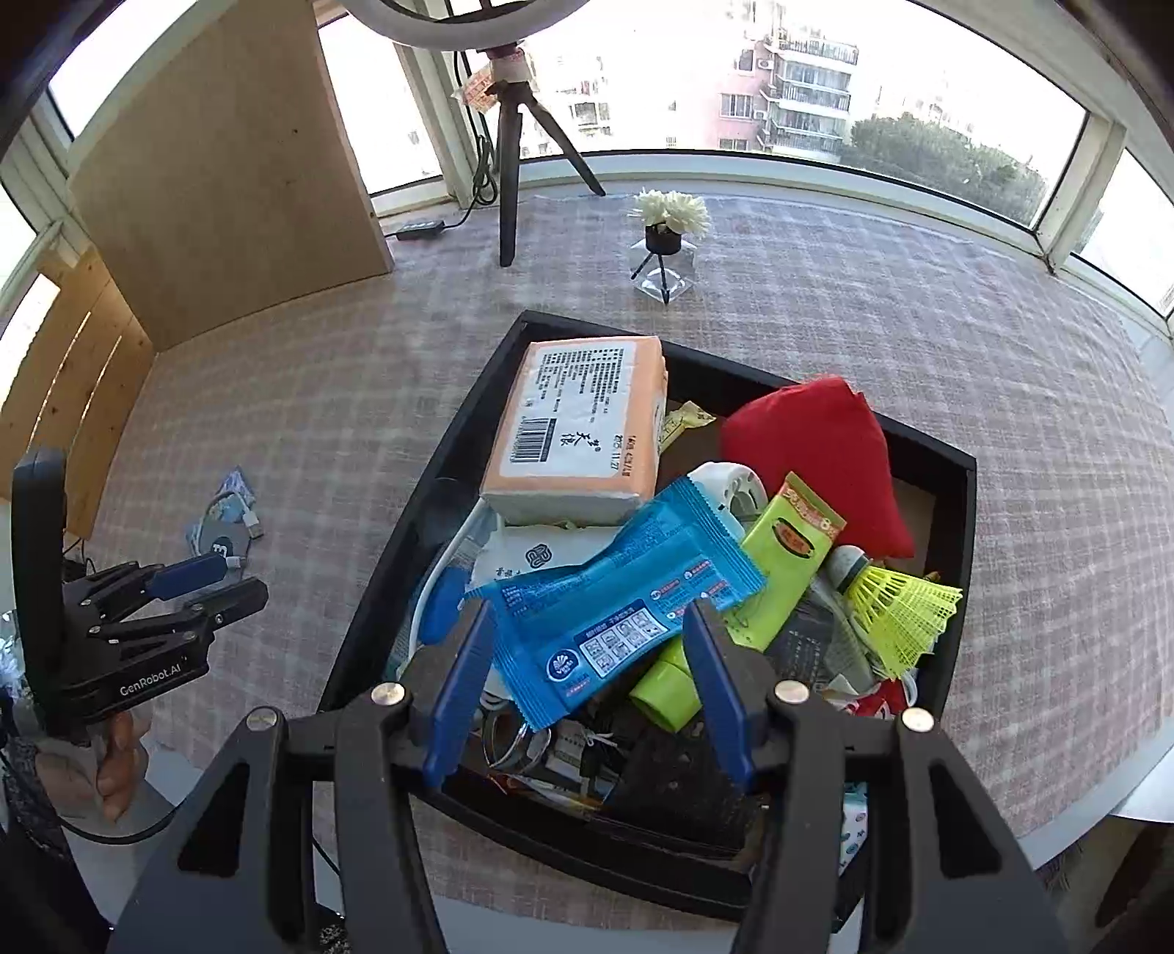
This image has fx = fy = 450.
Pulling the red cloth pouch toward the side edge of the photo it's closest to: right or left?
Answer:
right
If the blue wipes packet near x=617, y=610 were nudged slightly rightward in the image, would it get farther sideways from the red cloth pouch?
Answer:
no
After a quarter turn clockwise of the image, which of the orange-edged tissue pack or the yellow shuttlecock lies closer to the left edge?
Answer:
the yellow shuttlecock
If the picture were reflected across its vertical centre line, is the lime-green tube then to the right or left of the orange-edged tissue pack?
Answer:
left
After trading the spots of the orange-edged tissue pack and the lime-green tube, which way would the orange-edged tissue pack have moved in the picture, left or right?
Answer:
right
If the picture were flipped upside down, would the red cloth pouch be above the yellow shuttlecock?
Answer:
no
